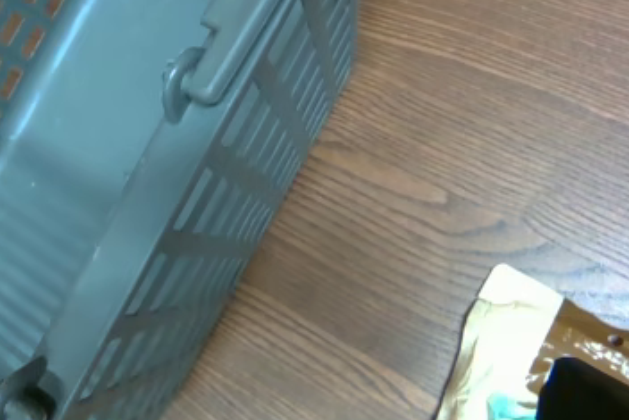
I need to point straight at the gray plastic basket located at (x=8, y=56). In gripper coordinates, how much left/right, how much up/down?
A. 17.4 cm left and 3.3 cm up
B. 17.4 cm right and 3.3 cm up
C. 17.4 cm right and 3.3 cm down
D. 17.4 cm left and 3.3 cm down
D
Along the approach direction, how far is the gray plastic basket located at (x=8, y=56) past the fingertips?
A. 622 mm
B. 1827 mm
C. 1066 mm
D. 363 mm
D
